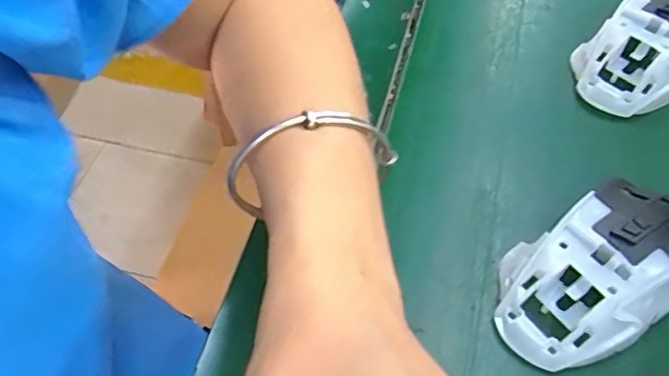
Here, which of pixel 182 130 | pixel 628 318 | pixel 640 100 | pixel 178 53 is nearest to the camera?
pixel 628 318

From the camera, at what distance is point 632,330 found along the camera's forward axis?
23.9cm

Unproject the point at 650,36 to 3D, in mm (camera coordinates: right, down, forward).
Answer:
(191, -91, 331)

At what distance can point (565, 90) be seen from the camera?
13.73 inches

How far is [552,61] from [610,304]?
187mm

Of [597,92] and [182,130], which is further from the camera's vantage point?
[182,130]

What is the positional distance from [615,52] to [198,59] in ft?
0.81

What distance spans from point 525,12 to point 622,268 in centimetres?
22.6

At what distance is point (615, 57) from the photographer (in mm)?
338

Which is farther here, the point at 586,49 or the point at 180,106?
the point at 180,106

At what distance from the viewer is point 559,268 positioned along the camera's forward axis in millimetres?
252

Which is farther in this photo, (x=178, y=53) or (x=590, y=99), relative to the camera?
(x=590, y=99)

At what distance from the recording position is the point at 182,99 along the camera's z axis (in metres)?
1.28

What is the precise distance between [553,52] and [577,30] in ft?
0.08

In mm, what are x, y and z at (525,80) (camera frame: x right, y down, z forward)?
(125, -70, 359)

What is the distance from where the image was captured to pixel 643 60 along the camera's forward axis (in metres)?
0.33

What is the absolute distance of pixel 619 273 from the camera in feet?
0.80

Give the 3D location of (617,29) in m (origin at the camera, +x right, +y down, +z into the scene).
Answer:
(0.174, -0.097, 0.340)

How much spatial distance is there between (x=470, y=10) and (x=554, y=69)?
7.6cm

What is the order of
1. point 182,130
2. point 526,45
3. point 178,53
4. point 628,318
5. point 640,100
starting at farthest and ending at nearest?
point 182,130 > point 526,45 > point 640,100 > point 178,53 > point 628,318

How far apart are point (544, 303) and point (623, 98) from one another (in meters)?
0.15

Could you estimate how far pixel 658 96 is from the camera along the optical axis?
0.33m

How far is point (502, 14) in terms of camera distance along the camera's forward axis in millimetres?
396
